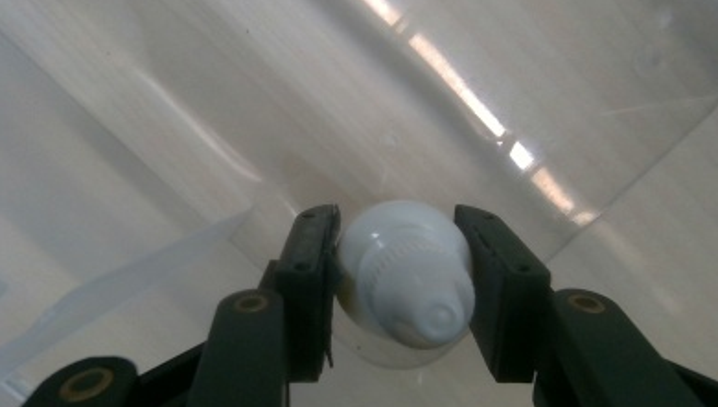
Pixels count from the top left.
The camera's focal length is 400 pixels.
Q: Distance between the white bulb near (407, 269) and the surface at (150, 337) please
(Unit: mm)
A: Around 136 millimetres.
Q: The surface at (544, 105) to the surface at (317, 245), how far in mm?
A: ~101 millimetres
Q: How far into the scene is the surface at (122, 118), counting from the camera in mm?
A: The camera is 145 millimetres from the surface at (122, 118).
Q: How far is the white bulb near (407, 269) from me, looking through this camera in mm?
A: That's 71 millimetres.
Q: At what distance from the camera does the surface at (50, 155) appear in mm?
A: I'd say 149 millimetres.
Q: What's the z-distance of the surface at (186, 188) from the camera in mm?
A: It's roughly 149 millimetres from the lens.
